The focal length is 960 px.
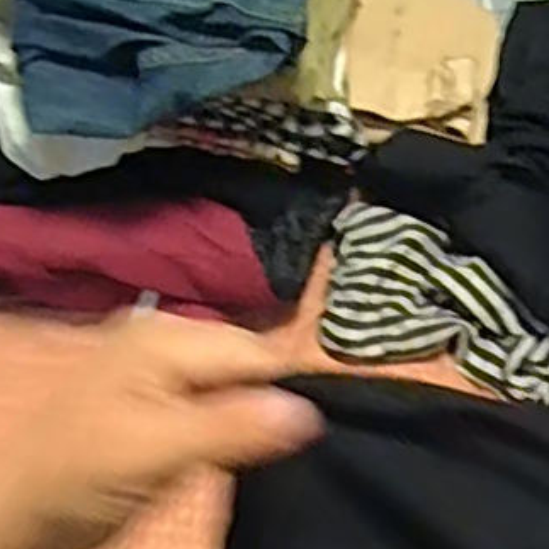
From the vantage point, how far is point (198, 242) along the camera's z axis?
810 millimetres

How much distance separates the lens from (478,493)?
0.888 feet

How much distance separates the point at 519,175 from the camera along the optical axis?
88.1 centimetres

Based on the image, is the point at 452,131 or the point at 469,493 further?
the point at 452,131

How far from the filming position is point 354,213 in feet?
2.935

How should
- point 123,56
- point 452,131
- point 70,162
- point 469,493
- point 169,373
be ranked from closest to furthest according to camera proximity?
point 469,493 → point 169,373 → point 123,56 → point 70,162 → point 452,131

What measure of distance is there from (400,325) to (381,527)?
56.3 cm

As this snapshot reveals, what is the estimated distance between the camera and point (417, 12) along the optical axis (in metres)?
0.939

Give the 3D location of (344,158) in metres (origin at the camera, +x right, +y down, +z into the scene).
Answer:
(0.063, -0.105, 0.868)

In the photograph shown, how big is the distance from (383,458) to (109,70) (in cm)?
48.8

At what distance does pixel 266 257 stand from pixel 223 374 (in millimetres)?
507

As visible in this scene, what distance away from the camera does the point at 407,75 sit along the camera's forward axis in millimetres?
897

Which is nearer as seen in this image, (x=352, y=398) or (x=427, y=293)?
(x=352, y=398)

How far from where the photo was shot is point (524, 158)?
887 millimetres

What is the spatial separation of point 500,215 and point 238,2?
0.324 m

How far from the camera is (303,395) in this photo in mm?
313

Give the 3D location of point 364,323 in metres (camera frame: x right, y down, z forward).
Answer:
(0.080, 0.043, 0.865)

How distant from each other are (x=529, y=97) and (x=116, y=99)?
421 mm

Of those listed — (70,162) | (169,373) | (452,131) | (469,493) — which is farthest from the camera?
(452,131)

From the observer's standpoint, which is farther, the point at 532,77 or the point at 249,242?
the point at 532,77

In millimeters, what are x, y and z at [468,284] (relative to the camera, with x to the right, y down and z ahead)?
(172, 8, 867)

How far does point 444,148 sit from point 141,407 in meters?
0.619

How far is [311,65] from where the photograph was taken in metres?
0.783
